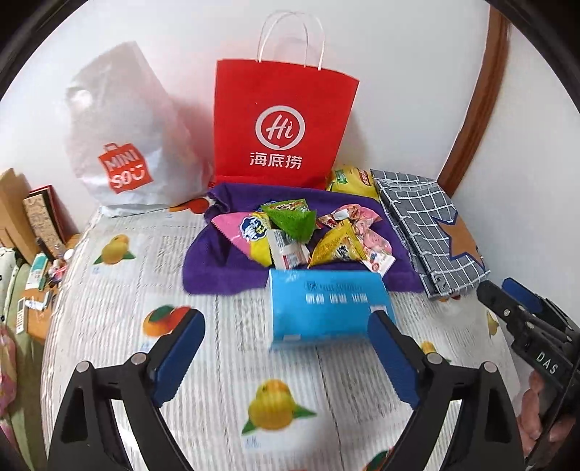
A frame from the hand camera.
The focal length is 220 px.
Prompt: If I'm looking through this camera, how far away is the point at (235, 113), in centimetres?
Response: 30.6 centimetres

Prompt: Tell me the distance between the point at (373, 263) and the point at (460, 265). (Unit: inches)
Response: 10.8 inches

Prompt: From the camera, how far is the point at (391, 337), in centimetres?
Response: 8.3 centimetres

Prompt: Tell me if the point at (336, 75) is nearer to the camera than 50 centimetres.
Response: Yes

